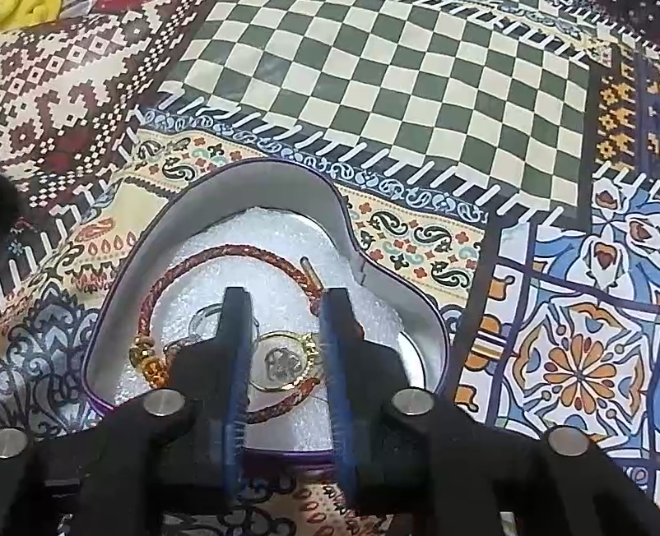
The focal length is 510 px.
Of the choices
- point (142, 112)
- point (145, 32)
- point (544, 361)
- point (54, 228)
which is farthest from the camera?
point (145, 32)

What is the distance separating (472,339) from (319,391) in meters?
0.065

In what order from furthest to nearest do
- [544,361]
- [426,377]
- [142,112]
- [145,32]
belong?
[145,32] > [142,112] > [544,361] > [426,377]

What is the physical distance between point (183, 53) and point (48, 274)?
135 millimetres

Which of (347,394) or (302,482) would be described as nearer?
(347,394)

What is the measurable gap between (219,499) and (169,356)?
74 mm

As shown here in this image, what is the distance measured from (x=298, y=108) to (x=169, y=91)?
63mm

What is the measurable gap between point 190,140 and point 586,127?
189 mm

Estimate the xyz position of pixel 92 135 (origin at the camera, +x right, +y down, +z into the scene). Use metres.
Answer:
(-0.121, -0.065, 0.233)

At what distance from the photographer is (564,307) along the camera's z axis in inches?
7.16

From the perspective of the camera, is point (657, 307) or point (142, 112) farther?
point (142, 112)

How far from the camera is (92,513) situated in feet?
0.184

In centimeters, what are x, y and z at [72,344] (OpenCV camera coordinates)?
(-8.6, 2.9, 15.7)

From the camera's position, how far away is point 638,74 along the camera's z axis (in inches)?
9.34

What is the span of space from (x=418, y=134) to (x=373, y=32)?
0.063m

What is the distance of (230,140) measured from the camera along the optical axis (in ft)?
0.686

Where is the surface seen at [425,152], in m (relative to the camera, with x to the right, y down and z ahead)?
(0.041, -0.048, 0.212)

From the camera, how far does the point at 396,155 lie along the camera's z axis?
0.211 meters

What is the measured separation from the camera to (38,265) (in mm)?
185

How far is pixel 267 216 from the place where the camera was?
0.171m

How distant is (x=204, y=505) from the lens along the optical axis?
0.227 ft

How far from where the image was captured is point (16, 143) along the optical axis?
23.3cm

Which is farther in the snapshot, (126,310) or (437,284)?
(437,284)
